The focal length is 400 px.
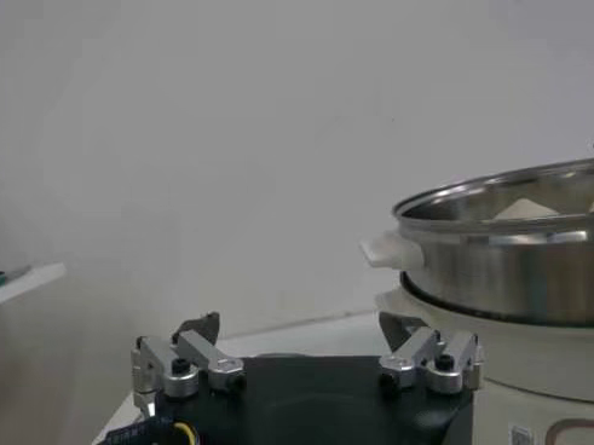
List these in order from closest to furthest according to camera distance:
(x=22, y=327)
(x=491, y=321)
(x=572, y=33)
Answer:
(x=491, y=321) < (x=572, y=33) < (x=22, y=327)

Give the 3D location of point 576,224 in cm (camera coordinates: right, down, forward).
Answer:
(16.7, 0.1, 24.3)

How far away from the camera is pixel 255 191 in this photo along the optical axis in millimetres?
690

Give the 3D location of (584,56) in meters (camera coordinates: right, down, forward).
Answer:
(0.449, -0.259, 0.636)

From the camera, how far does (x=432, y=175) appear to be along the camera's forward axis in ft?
2.220

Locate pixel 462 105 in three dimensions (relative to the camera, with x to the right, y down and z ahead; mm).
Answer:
(269, -189, 657)

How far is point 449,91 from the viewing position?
2.146ft

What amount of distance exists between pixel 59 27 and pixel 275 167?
43.4 centimetres

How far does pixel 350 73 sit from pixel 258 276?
0.380m

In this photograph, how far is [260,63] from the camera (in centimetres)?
65.6

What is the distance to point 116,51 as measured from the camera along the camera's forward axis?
0.656 meters

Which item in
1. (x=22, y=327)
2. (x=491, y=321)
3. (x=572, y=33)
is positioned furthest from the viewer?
(x=22, y=327)

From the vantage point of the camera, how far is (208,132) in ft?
2.215

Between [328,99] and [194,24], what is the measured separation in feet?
0.832

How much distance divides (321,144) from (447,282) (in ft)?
1.332

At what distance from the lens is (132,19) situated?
64.9 cm

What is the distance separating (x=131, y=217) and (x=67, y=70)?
271mm

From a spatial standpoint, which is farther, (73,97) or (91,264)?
(91,264)

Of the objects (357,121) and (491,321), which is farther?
(357,121)

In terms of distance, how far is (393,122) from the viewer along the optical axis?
26.17 inches

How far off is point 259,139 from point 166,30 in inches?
9.28

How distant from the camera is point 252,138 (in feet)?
2.215

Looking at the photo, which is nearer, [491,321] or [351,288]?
[491,321]
